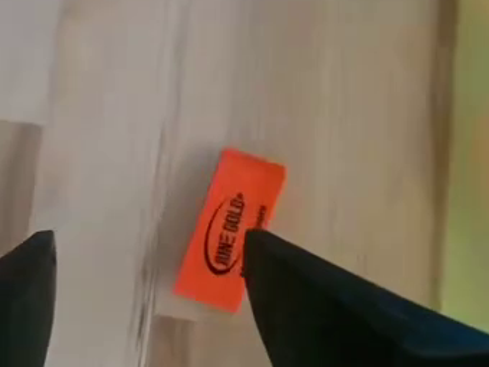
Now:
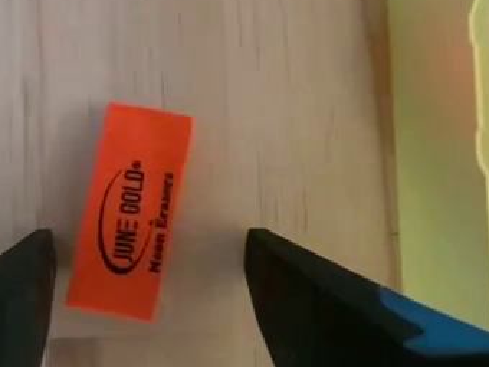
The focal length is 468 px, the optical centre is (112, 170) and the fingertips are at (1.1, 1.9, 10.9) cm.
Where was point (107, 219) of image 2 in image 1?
[212, 233]
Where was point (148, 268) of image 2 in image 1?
[239, 273]
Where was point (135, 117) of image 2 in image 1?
[243, 160]
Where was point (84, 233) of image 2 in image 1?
[194, 241]
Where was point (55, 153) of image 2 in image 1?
[179, 180]
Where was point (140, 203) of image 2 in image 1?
[238, 224]
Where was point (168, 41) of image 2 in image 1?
[274, 108]
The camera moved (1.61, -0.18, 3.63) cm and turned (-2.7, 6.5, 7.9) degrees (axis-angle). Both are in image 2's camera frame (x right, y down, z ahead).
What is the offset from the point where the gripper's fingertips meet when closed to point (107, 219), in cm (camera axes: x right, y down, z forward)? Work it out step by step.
In image 1: (212, 233)
Lens distortion: small
With the camera's turn undone = (212, 233) rotated by (2.7, -6.5, -7.9) degrees = (163, 199)
Disparity in x = 163 - 107 = 56 px
Pixels from centre = 163 - 112 = 51 px
Depth = (focal length · move right - pixels from centre · move ahead) / disparity = (468 · 1.61 - 51 · 3.63) / 56 = (753.48 - 185.13) / 56 = 568.35 / 56 = 10.1 cm
Right of the camera = (x - centre x) · depth / focal length = (107 - 112) · 10.1 / 468 = -0.1 cm
Down from the camera = (y - centre y) · depth / focal length = (219 - 170) · 10.1 / 468 = 1.1 cm
From the fingertips = (right, down, depth) - fingertips = (-0.1, 1.1, 10.1) - (1.1, 1.9, 10.9) = (-1.2, -0.8, -0.8) cm
If I closed now, would that point be between the fingertips? maybe
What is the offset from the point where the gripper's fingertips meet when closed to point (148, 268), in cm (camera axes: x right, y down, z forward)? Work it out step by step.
In image 1: (239, 273)
Lens distortion: small
With the camera's turn undone = (239, 273) rotated by (2.7, -6.5, -7.9) degrees = (194, 234)
Disparity in x = 194 - 148 = 46 px
Pixels from centre = 194 - 112 = 82 px
Depth = (focal length · move right - pixels from centre · move ahead) / disparity = (468 · 1.61 - 82 · 3.63) / 46 = (753.48 - 297.66) / 46 = 455.82 / 46 = 9.9 cm
Right of the camera = (x - centre x) · depth / focal length = (148 - 112) · 9.9 / 468 = 0.8 cm
Down from the camera = (y - centre y) · depth / focal length = (268 - 170) · 9.9 / 468 = 2.1 cm
From the fingertips = (right, down, depth) - fingertips = (0.8, 2.1, 9.9) - (1.1, 1.9, 10.9) = (-0.3, 0.2, -1.0) cm
If I closed now, would that point be between the fingertips? yes
